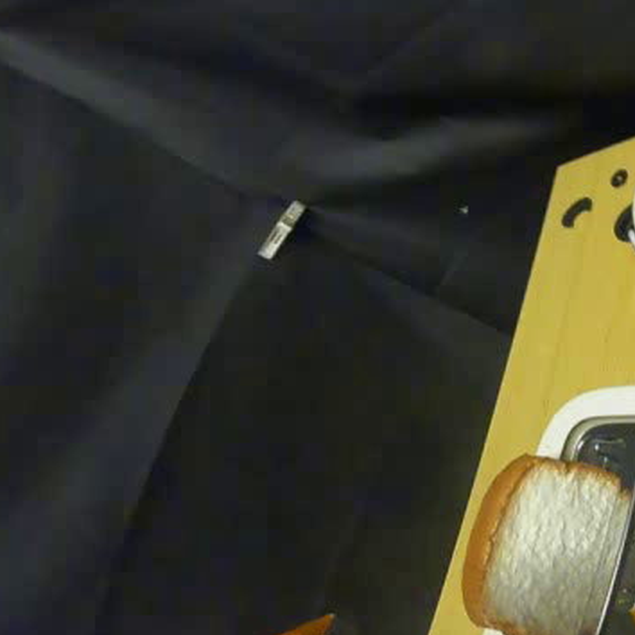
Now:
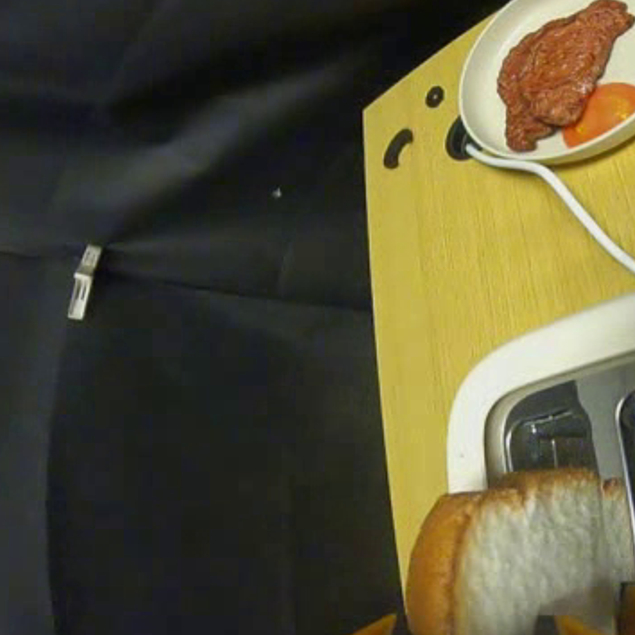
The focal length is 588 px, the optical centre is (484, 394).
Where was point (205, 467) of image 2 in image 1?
[321, 415]
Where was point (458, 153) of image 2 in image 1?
[621, 234]
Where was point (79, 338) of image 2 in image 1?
[262, 272]
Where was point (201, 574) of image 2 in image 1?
[278, 500]
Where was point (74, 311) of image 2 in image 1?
[266, 250]
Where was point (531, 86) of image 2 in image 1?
out of view
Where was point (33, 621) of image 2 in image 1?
[118, 489]
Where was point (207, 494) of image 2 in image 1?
[313, 437]
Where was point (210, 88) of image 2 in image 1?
[442, 110]
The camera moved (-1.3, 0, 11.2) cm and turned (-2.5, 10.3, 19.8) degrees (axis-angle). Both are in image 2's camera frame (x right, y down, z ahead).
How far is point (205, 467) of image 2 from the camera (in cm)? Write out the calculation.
In image 1: (321, 415)
Lens distortion: too large to triangulate
Estimated depth ≈ 68.0 cm
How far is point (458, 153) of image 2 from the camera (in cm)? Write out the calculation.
In image 1: (621, 234)
Lens distortion: too large to triangulate
Estimated depth ≈ 46.2 cm
